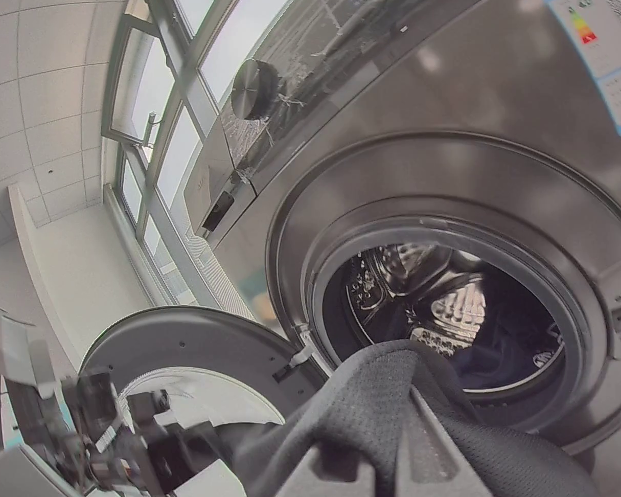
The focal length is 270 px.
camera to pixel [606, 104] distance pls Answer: 74 mm
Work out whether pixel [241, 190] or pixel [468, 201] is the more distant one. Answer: Pixel [241, 190]
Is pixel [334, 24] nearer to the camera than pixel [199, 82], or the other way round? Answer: Pixel [334, 24]
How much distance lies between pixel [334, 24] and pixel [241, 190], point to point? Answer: 211 mm
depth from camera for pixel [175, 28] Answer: 1480 mm
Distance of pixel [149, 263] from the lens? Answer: 3584 mm
